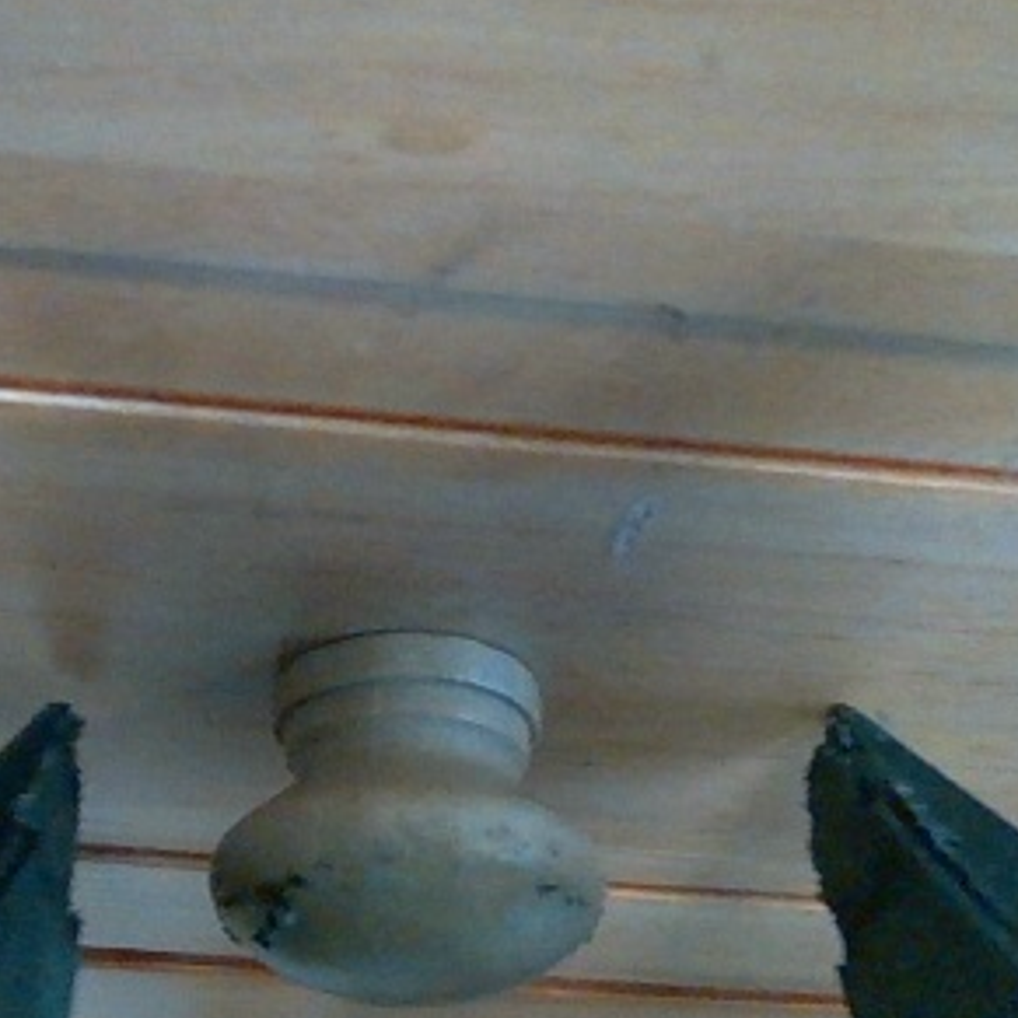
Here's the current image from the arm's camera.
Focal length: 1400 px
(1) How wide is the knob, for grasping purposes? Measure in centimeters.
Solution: approximately 1.9cm
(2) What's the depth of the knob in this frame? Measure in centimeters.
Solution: approximately 8.1cm
